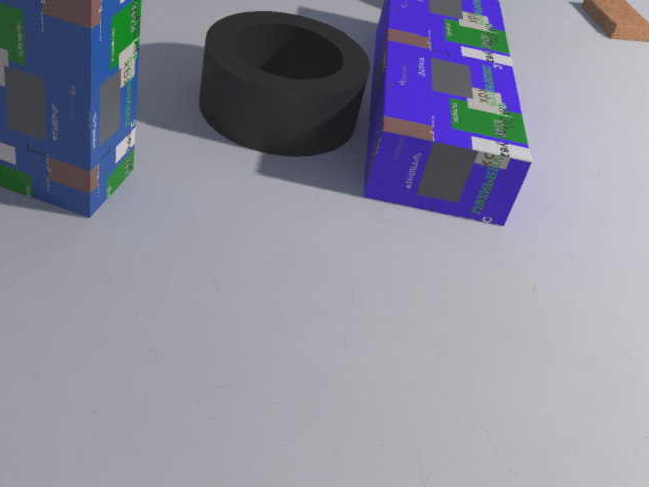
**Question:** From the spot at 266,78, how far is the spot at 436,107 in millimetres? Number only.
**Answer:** 111

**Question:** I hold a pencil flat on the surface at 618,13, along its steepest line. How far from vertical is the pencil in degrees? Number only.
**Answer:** 90

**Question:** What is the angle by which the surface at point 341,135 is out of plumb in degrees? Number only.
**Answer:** 0

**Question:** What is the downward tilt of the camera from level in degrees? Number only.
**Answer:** 40

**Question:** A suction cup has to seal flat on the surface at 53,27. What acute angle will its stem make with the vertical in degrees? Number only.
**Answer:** 90

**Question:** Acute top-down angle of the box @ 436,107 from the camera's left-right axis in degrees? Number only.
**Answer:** 85

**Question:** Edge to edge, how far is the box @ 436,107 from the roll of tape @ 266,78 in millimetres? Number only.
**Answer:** 10

